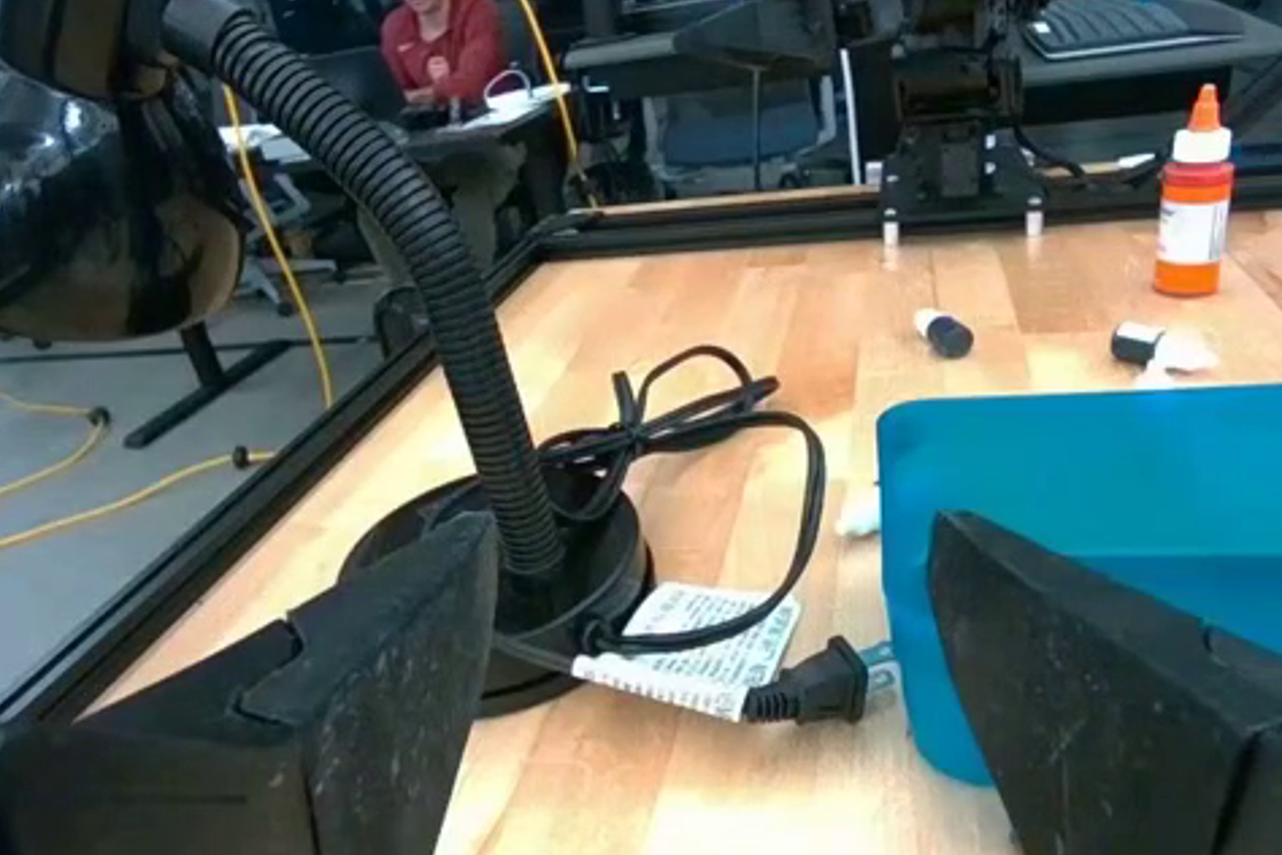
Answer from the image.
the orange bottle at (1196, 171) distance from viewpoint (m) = 0.501
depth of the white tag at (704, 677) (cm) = 28.2
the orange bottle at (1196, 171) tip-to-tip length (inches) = 4.8
